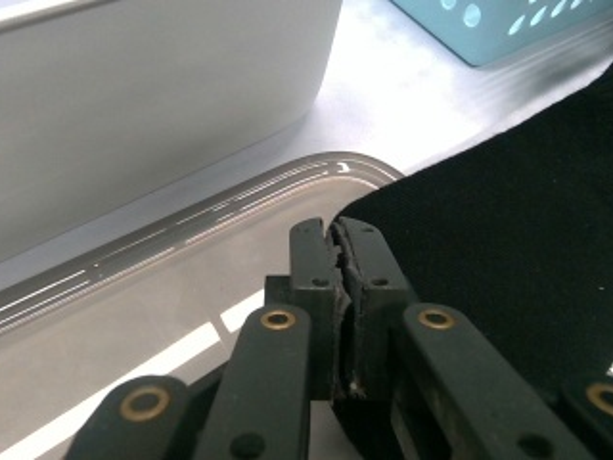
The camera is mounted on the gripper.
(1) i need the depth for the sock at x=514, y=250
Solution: The sock at x=514, y=250 sits 14.2 cm from the camera.
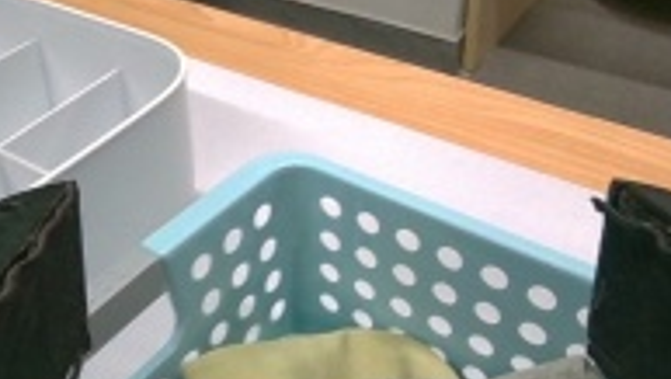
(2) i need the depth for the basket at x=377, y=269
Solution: The basket at x=377, y=269 sits 26.2 cm from the camera.
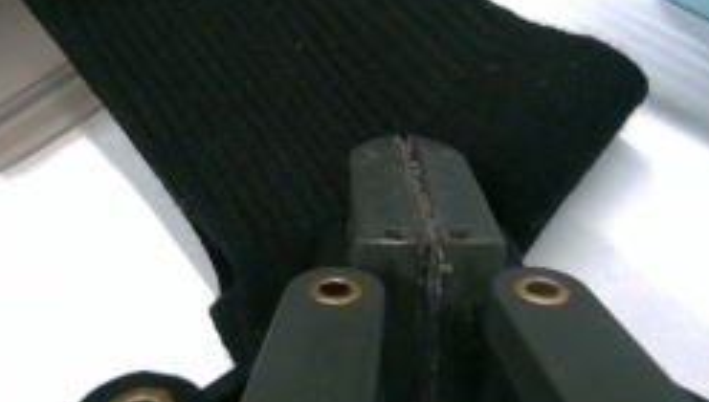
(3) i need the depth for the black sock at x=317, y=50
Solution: The black sock at x=317, y=50 sits 12.0 cm from the camera.
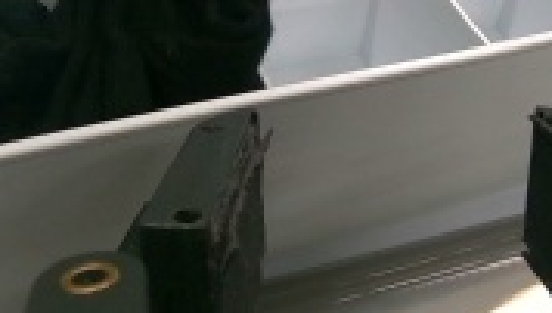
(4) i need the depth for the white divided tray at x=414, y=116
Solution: The white divided tray at x=414, y=116 sits 14.6 cm from the camera.
